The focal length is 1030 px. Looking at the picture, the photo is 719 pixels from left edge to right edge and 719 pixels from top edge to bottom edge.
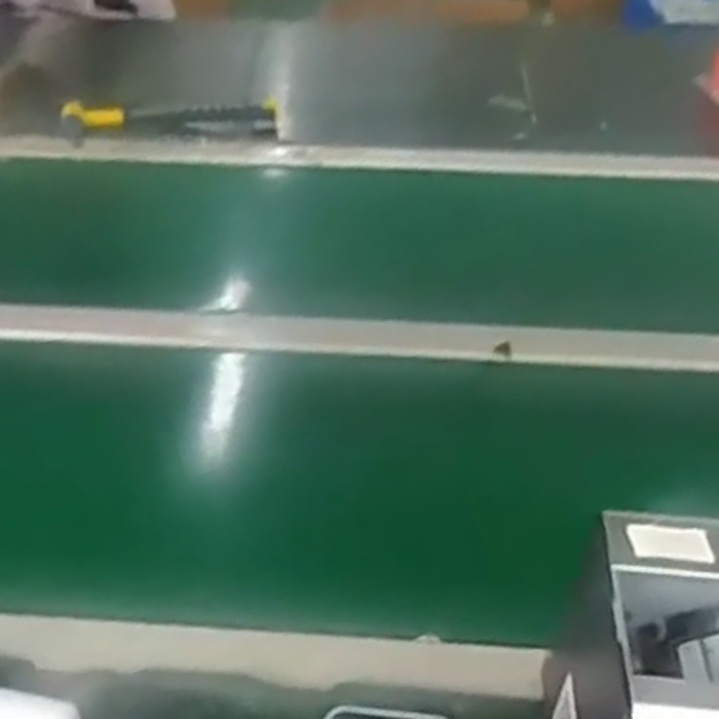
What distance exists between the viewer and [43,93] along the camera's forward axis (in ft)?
4.511

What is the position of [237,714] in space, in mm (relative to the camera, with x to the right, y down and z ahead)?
(-67, 194, 542)

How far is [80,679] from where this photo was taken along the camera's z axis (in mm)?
549

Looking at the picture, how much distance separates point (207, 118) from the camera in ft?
3.889

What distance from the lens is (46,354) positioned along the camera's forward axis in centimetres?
88.9

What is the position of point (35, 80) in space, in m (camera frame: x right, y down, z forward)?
(-0.425, -0.357, 1.368)

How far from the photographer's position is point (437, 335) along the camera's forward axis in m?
0.892

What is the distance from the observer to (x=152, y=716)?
0.543m

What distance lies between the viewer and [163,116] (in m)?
1.179

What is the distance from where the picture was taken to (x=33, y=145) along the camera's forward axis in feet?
3.646

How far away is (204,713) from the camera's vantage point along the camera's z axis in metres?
0.543
